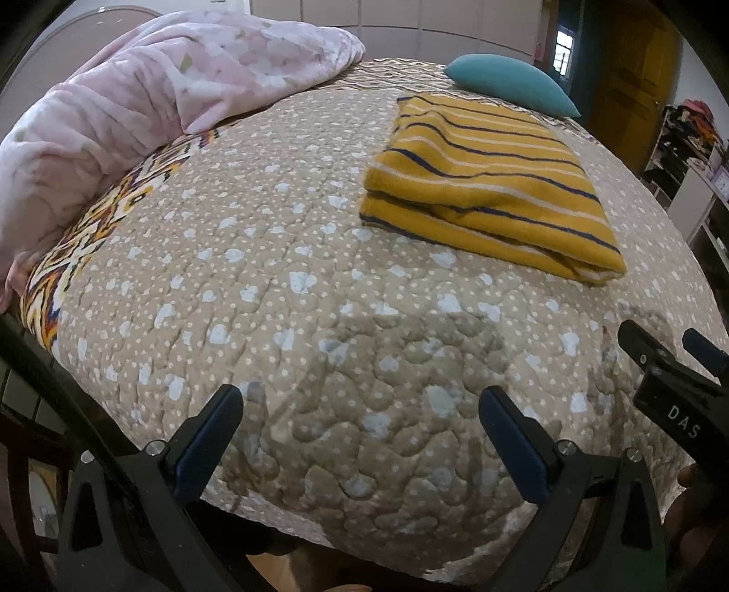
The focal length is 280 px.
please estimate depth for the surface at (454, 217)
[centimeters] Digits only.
18.0
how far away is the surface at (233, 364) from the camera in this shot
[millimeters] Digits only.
130
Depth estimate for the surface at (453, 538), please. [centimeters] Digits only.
9.3
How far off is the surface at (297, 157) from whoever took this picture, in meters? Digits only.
0.275
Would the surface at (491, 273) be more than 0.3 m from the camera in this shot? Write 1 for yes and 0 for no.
0
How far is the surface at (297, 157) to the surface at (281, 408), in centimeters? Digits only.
26.4
